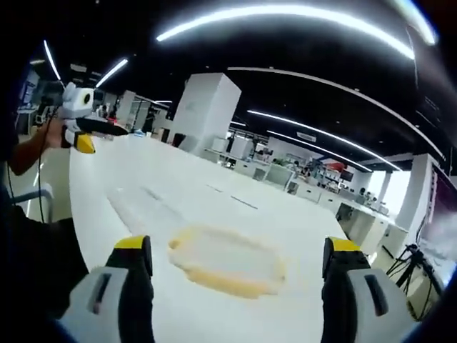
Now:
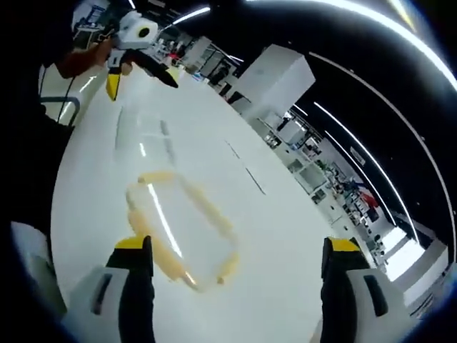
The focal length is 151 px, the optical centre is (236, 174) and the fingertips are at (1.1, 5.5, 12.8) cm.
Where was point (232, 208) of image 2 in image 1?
[246, 230]
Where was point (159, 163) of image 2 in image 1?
[175, 225]
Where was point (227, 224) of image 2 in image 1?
[252, 241]
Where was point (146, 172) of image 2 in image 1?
[172, 237]
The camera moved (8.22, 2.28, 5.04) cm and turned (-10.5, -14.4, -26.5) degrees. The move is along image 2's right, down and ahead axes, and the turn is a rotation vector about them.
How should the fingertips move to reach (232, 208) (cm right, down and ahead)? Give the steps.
In image 1: (246, 230)
Lens distortion: small
Without the rotation = (246, 230) rotated by (10.5, 14.4, 26.5) degrees = (263, 209)
Disparity in x = 263 - 232 = 31 px
Pixels from centre = 263 - 236 = 27 px
Depth = (focal length · move right - pixels from centre · move ahead) / disparity = (151 · 8.22 - 27 · 5.04) / 31 = (1241.22 - 136.08) / 31 = 1105.14 / 31 = 35.6 cm
Right of the camera ≈ -1.1 cm
Down from the camera ≈ 8.2 cm
Offset = (right, down, depth) - fingertips = (-1.1, 8.2, 35.6) - (1.1, 5.5, 12.8) = (-2.2, 2.7, 22.8) cm
Between the fingers? no
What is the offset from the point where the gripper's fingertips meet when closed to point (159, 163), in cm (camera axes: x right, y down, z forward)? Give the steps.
In image 1: (175, 225)
Lens distortion: small
Without the rotation = (175, 225) rotated by (10.5, 14.4, 26.5) degrees = (207, 173)
Disparity in x = 207 - 159 = 48 px
Pixels from centre = 207 - 236 = -29 px
Depth = (focal length · move right - pixels from centre · move ahead) / disparity = (151 · 8.22 - (-29) · 5.04) / 48 = (1241.22 - (-146.16)) / 48 = 1387.38 / 48 = 28.9 cm
Right of the camera ≈ -16.3 cm
Down from the camera ≈ -2.1 cm
Offset = (right, down, depth) - fingertips = (-16.3, -2.1, 28.9) - (1.1, 5.5, 12.8) = (-17.4, -7.6, 16.1) cm
Between the fingers? no
